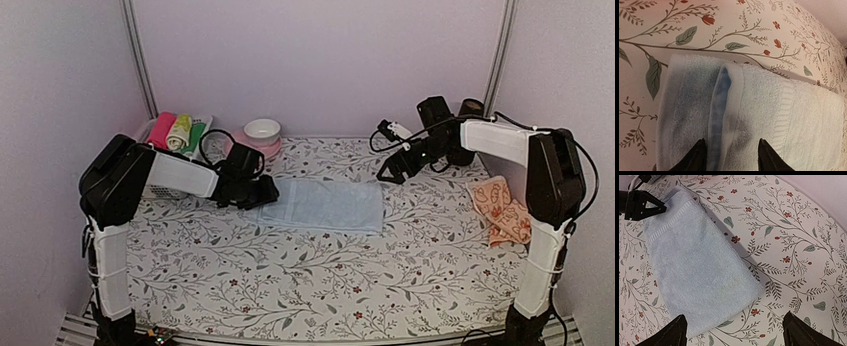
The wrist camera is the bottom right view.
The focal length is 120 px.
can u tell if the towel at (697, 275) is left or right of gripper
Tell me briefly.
To center on the towel at (697, 275), the arm must translate left.

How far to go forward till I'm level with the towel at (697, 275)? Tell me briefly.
The along-axis distance from the fingertips to the towel at (697, 275) works out to 12.9 cm.

